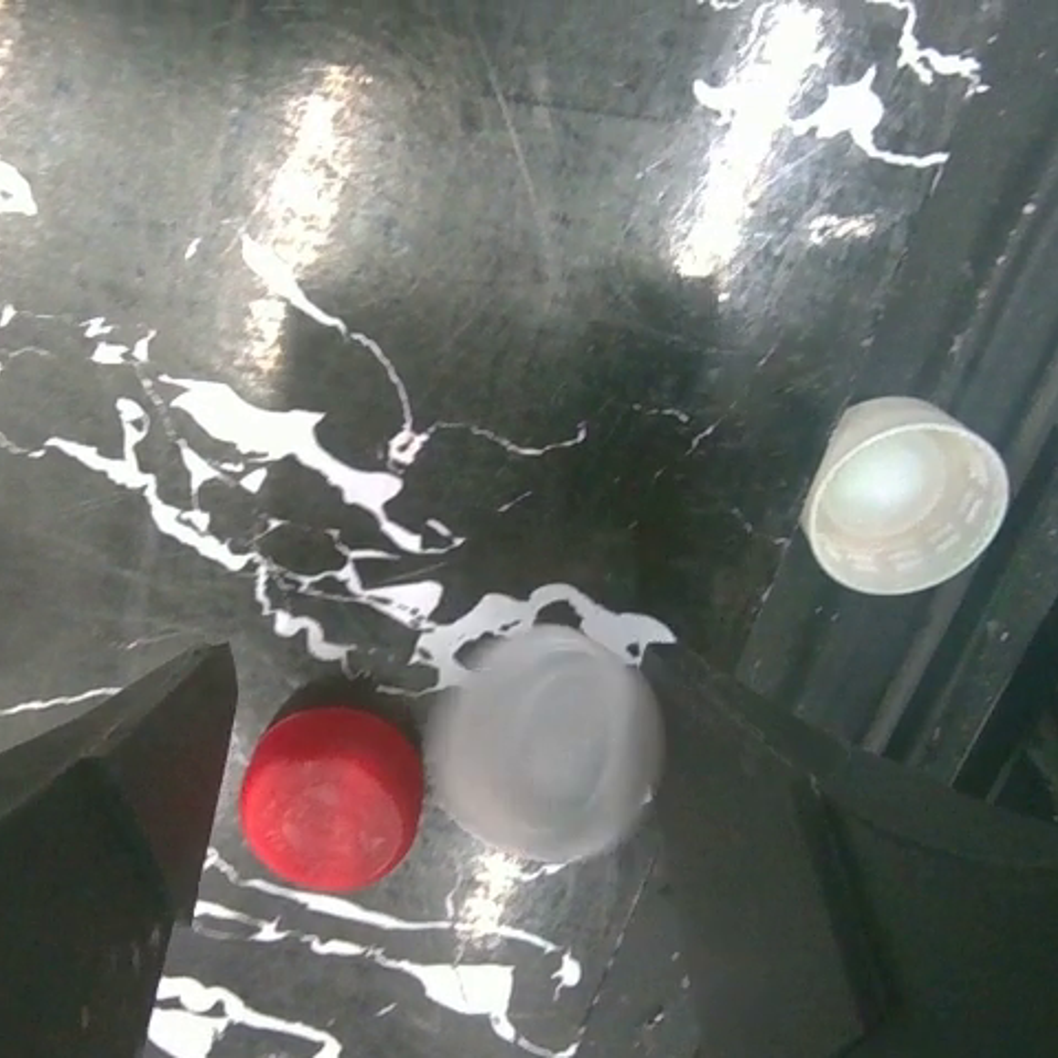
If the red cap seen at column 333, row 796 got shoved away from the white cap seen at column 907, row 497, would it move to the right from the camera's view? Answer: no
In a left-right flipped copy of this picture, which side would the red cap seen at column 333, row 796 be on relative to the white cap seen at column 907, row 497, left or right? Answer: right
